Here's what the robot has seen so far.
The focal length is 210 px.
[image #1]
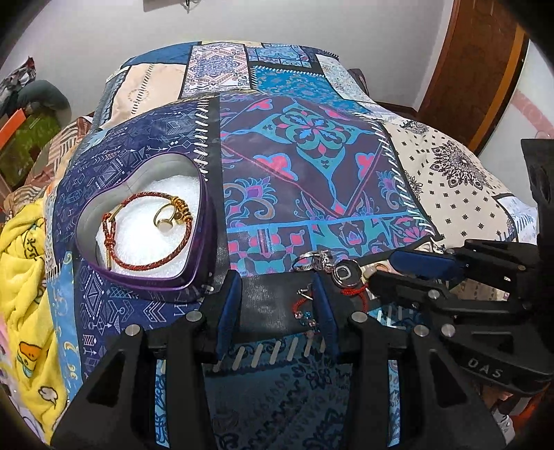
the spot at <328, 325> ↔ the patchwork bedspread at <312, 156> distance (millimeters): 150
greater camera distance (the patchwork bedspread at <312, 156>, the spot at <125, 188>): patchwork bedspread at <312, 156>
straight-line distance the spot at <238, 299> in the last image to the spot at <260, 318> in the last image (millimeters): 20
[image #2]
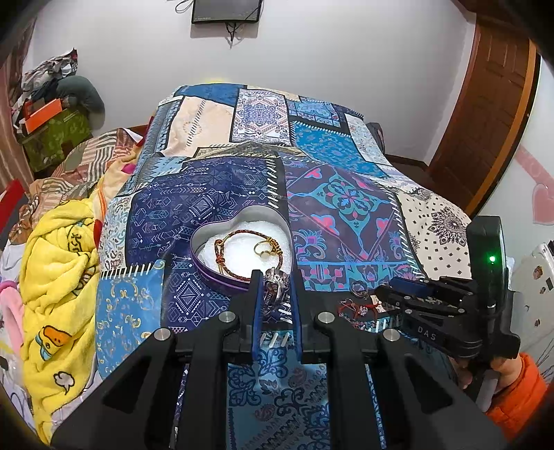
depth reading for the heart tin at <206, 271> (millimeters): 170
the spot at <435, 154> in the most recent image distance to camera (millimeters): 1677
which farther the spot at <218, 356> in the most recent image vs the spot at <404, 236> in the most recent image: spot at <404, 236> in the most recent image
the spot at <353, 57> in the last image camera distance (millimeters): 1089
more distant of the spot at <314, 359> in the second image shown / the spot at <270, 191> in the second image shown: spot at <270, 191> in the second image shown
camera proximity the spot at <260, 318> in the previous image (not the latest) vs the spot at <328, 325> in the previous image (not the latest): spot at <328, 325> in the previous image (not the latest)
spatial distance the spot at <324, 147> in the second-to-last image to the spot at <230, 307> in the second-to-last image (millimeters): 165
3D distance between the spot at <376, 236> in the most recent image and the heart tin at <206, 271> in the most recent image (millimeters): 227
